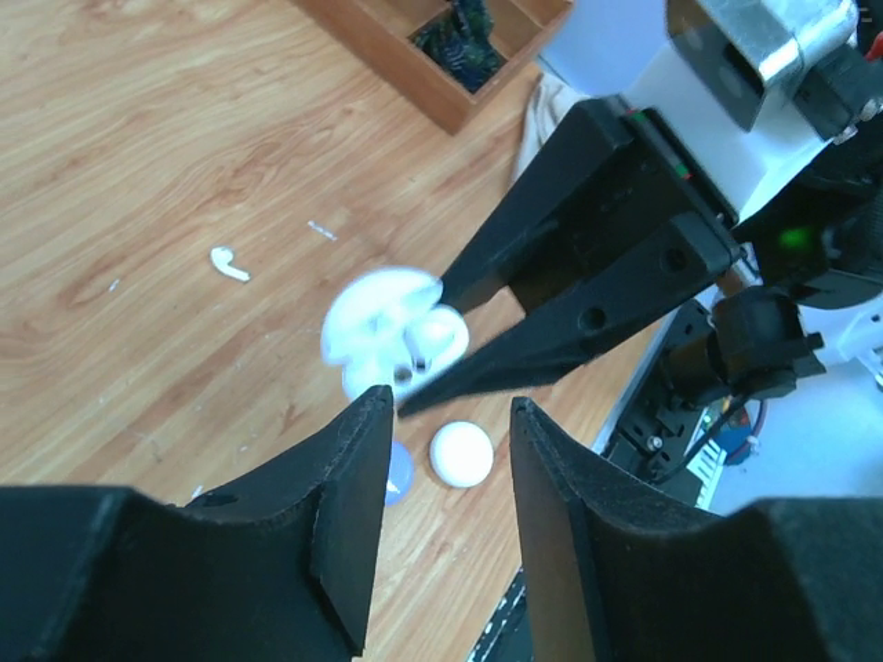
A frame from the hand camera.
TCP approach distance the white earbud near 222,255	8.5 inches
